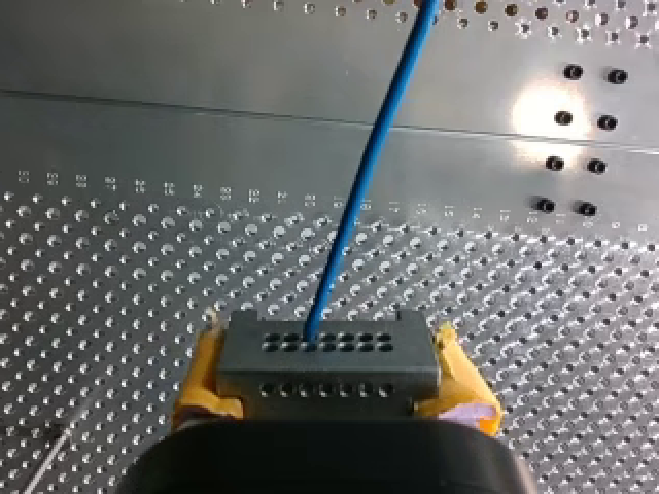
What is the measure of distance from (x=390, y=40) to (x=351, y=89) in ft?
0.13

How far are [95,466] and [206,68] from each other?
0.33 meters

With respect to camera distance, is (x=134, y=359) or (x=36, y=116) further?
(x=134, y=359)

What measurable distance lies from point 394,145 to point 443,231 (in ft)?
0.24

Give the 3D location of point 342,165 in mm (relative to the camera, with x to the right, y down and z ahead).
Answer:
(9, -57, 434)

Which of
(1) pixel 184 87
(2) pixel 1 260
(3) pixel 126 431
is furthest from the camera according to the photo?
(3) pixel 126 431

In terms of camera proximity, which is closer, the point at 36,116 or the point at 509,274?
the point at 36,116

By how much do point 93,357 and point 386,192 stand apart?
25.4cm

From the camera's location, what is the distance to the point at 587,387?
0.49m

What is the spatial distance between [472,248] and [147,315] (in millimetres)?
247

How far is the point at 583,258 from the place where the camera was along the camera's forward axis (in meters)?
0.46

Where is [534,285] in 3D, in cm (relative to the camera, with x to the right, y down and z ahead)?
(15.2, 2.8, 46.3)

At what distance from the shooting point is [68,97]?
0.42m

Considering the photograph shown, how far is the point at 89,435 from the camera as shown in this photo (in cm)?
49.1

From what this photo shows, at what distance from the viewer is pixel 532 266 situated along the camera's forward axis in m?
0.46

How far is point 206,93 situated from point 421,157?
15.2 cm

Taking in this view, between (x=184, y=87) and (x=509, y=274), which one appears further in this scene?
(x=509, y=274)

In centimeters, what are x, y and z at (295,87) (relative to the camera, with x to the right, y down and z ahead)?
(-2.3, -10.7, 41.9)

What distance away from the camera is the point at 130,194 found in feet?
1.43

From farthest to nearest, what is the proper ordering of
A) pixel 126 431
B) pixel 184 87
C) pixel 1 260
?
pixel 126 431, pixel 1 260, pixel 184 87

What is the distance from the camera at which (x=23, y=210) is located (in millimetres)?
436

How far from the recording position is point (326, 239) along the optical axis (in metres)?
0.45

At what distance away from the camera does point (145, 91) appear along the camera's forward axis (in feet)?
1.37
